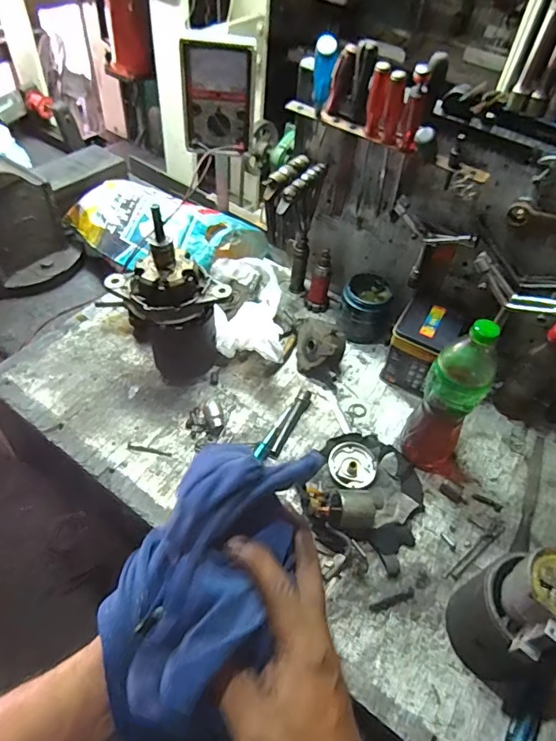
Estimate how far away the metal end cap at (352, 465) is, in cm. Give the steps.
Endpoints: (327, 464), (377, 464)
Physical span ≈ 7.7 cm
Span in the image = 377 - 327 = 50 px
Focal length ≈ 480 px
Depth = focal length × physical span / span in the image = 480 × 7.7 / 50 = 73.9 cm
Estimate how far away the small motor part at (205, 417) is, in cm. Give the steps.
Endpoints: (209, 399), (209, 440)
Physical span ≈ 6.6 cm
Span in the image = 440 - 399 = 41 px
Depth = focal length × physical span / span in the image = 480 × 6.6 / 41 = 77.3 cm
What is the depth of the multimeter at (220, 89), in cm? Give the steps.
Endpoints: (215, 42), (214, 149)
Physical span ≈ 18.0 cm
Span in the image = √((215 - 214)² + (149 - 42)²) = 107 px
Depth = focal length × physical span / span in the image = 480 × 18.0 / 107 = 80.7 cm
